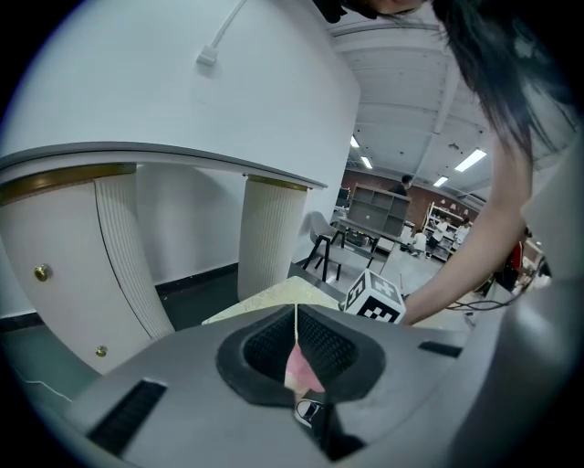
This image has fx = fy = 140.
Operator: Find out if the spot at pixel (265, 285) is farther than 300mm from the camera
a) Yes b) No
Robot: a) Yes
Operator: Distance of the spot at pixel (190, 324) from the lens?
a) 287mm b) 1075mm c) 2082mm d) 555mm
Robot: d) 555mm
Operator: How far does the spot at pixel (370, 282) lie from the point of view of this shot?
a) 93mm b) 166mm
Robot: b) 166mm
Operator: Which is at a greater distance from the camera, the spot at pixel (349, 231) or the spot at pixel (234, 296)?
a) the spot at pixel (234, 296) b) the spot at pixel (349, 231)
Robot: b) the spot at pixel (349, 231)
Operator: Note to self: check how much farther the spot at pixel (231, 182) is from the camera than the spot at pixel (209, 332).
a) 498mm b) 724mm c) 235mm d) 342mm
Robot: b) 724mm
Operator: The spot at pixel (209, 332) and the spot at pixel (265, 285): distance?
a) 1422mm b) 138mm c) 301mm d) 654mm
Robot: d) 654mm
